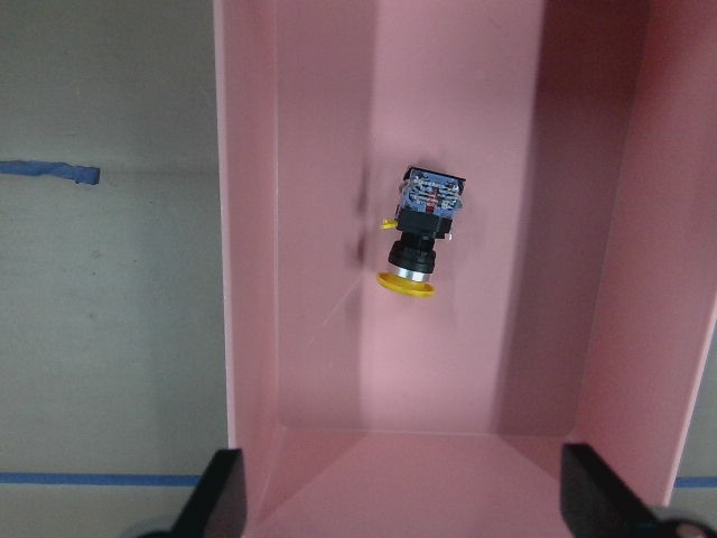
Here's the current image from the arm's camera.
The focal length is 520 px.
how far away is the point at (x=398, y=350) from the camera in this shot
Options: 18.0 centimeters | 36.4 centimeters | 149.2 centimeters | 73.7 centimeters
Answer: 36.4 centimeters
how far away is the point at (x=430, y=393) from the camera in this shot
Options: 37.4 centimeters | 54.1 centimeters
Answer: 37.4 centimeters
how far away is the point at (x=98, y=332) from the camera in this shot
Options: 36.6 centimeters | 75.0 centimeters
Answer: 36.6 centimeters
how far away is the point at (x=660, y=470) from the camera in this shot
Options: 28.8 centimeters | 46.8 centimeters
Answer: 28.8 centimeters
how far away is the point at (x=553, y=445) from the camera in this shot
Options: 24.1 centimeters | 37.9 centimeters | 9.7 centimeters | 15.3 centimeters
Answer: 37.9 centimeters
